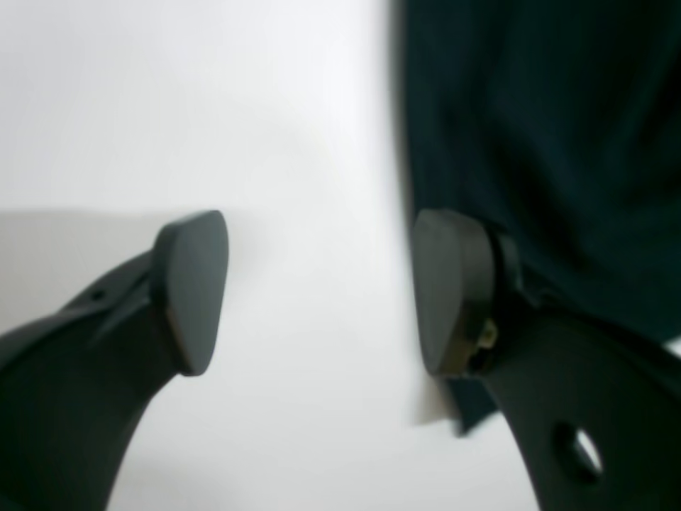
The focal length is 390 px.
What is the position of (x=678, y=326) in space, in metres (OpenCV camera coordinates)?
(0.165, 0.034, 0.189)

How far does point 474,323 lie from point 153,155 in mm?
121

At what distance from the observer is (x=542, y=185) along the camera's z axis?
162 mm

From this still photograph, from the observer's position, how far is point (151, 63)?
13.0cm

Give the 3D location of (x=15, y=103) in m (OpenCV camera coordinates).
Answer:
(-0.110, -0.051, 0.126)

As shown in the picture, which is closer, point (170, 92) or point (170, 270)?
point (170, 270)

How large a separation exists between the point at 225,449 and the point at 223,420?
15mm

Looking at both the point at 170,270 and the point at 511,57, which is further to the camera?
the point at 511,57

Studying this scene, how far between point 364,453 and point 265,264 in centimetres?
10.1

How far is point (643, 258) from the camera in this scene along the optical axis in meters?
0.18

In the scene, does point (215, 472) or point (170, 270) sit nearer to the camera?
point (170, 270)

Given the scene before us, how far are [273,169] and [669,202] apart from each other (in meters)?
0.17

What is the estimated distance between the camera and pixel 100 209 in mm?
137

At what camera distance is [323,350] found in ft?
0.53

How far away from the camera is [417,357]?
171 mm

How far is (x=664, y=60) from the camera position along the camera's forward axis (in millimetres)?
154

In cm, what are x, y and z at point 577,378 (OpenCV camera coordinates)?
(3.9, 2.0, 6.4)

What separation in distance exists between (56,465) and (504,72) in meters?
0.17

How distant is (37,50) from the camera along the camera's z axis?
124mm

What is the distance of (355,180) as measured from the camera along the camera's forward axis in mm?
149

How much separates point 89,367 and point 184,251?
0.099 feet
